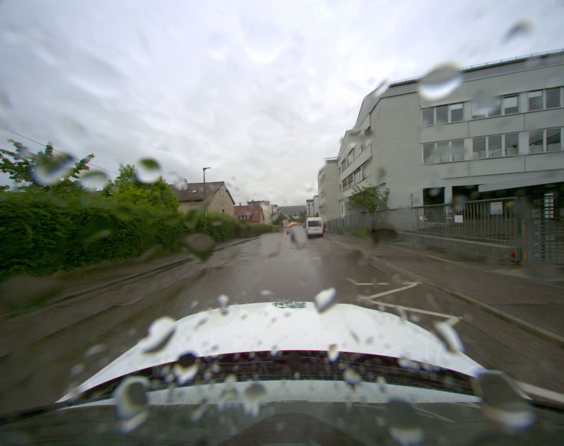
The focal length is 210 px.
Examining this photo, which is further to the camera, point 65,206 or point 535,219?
point 65,206

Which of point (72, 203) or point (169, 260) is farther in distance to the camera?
point (169, 260)

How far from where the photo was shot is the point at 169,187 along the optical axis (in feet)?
49.9

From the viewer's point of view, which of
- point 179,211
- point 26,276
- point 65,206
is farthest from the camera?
point 179,211

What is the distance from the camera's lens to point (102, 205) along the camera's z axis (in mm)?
7901

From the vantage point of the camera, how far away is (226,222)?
21444 millimetres

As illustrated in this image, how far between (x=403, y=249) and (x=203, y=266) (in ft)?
32.7

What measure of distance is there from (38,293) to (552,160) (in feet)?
100

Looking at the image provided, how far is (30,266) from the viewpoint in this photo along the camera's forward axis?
596cm

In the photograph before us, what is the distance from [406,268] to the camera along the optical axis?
6.56 metres

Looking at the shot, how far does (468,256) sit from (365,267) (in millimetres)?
4742

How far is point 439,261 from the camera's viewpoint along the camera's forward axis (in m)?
7.68

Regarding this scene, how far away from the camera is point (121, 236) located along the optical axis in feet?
28.6

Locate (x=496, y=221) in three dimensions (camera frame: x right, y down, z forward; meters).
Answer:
(7.19, 0.00, 7.21)

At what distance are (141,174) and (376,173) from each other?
20.7 meters

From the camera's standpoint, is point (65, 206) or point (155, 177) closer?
point (65, 206)

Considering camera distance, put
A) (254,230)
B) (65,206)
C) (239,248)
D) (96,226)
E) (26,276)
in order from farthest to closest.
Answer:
(254,230), (239,248), (96,226), (65,206), (26,276)

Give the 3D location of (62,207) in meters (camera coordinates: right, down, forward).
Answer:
(-6.99, -0.43, 6.59)

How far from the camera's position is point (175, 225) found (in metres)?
12.7

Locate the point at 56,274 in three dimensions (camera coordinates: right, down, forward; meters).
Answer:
(-7.15, 1.61, 6.58)

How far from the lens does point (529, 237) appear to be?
5960 millimetres

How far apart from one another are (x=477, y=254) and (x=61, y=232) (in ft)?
46.5

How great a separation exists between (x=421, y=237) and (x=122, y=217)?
1423cm
